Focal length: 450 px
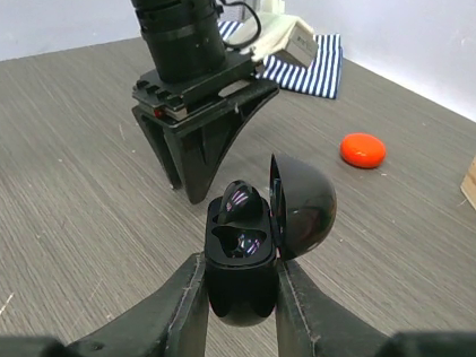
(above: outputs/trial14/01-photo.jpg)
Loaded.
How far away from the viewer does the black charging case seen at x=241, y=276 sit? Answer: 116 mm
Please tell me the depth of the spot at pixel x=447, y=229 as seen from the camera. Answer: 409 mm
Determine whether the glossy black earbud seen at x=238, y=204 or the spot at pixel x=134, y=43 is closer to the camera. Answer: the glossy black earbud seen at x=238, y=204
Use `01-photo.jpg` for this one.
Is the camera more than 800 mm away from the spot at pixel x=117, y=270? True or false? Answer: false
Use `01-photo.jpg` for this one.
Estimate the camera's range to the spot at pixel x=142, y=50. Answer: 694 mm
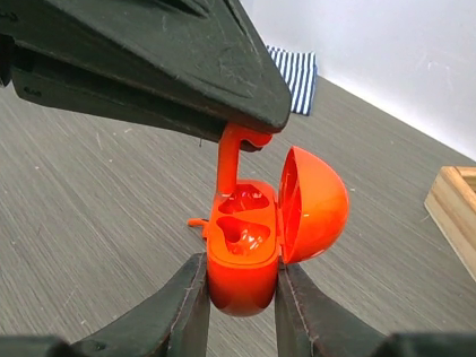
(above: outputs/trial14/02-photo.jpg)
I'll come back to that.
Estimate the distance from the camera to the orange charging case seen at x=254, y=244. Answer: 124 mm
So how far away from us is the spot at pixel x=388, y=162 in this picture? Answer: 554 mm
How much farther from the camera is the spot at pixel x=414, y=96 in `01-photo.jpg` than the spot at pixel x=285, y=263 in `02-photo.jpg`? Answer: 521 mm
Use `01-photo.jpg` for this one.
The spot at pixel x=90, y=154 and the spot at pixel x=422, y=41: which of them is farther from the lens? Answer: the spot at pixel x=422, y=41
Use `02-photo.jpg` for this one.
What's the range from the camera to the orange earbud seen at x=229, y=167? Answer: 136 mm
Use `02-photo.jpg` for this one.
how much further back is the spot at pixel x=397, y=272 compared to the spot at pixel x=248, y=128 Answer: 268 mm
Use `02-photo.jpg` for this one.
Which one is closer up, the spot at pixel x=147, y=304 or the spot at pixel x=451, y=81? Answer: the spot at pixel x=147, y=304
